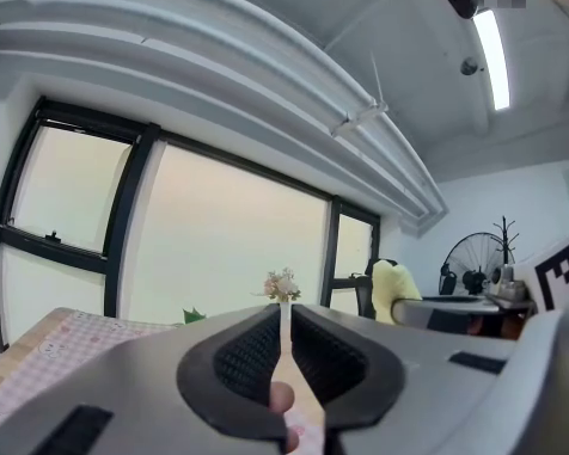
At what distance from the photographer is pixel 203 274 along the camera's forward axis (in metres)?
1.166

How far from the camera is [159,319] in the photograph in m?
0.977

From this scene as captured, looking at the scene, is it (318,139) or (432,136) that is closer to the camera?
(318,139)

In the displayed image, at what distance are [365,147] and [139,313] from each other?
197.4 centimetres

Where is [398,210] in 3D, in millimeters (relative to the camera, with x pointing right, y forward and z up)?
(1533, 2183, 210)

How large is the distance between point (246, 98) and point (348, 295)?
2.069 meters

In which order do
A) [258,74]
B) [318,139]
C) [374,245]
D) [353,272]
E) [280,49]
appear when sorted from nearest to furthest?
[280,49]
[258,74]
[318,139]
[353,272]
[374,245]

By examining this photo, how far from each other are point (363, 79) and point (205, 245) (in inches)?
99.45

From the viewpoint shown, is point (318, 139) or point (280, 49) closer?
point (280, 49)

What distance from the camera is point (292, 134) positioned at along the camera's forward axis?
1.204 meters

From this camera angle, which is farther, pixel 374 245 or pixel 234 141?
pixel 374 245

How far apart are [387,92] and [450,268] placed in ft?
8.423

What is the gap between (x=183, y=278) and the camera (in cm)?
109.0

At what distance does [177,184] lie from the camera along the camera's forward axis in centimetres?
109.2

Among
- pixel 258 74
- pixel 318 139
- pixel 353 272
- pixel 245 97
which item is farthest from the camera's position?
pixel 353 272

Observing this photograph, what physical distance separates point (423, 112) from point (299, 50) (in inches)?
102.38

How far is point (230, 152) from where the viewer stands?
123.2 cm

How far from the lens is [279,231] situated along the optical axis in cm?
152.3

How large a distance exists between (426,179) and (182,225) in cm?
228.6

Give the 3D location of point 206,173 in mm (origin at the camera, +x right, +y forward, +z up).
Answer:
(-563, 1201, 382)

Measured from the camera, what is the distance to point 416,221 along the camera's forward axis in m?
2.699

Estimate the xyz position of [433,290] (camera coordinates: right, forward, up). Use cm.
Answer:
(228.7, 226.7, -101.3)

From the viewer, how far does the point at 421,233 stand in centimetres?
264.0
